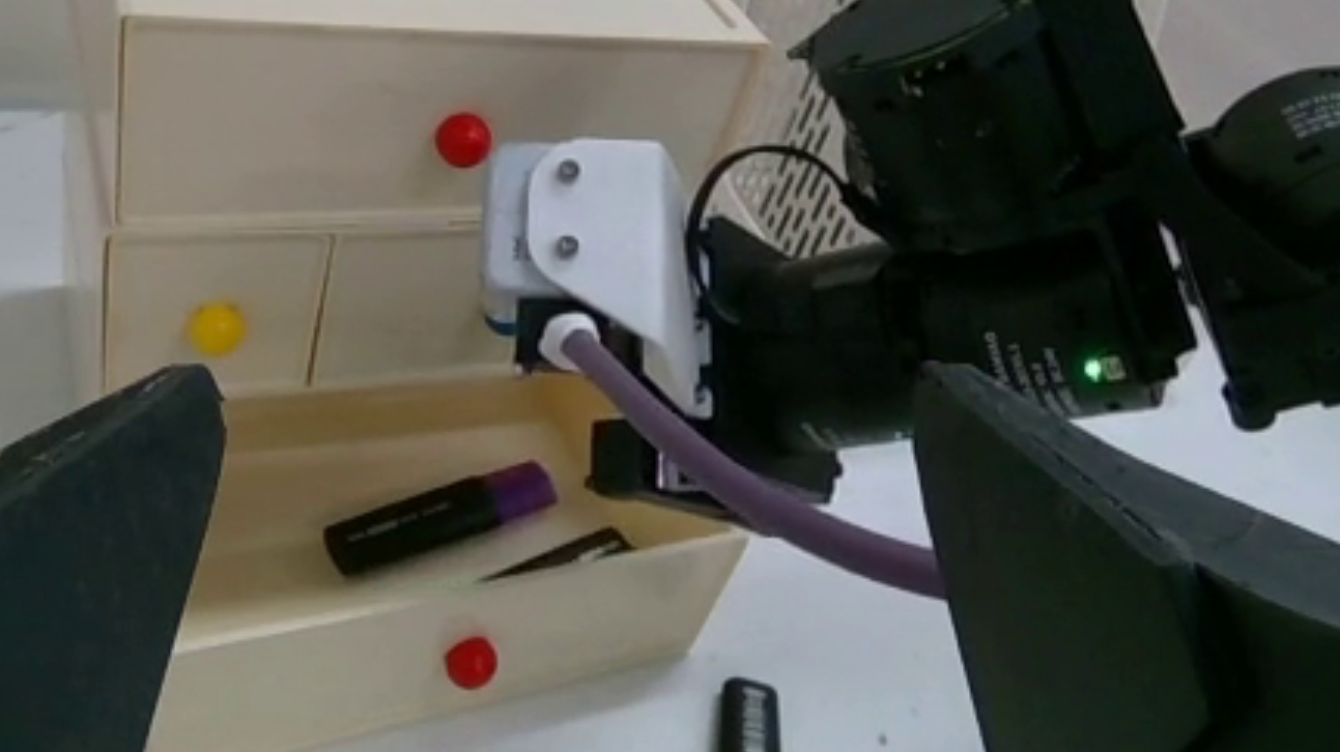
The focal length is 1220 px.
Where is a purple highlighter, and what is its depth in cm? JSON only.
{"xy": [415, 526], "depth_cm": 51.1}
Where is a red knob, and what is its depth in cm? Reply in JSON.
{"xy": [461, 138], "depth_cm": 41.3}
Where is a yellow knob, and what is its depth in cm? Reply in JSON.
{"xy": [212, 324], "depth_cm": 42.3}
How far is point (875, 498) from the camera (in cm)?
62.9
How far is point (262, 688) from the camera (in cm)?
40.2
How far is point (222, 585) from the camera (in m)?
0.482
